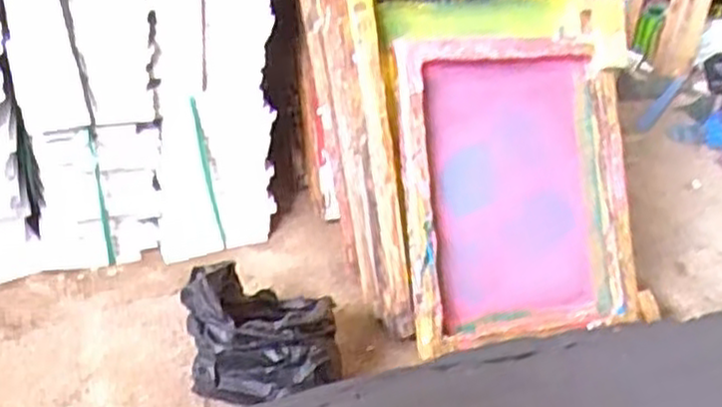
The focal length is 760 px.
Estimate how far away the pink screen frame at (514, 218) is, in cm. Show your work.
Edge pixels: (514, 38), (514, 338)
Real size ≈ 37.9 cm
Size in the image = 338 − 38 = 300 px
Depth = focal length × real size ÷ size in the image = 760 × 37.9 ÷ 300 = 96.0 cm
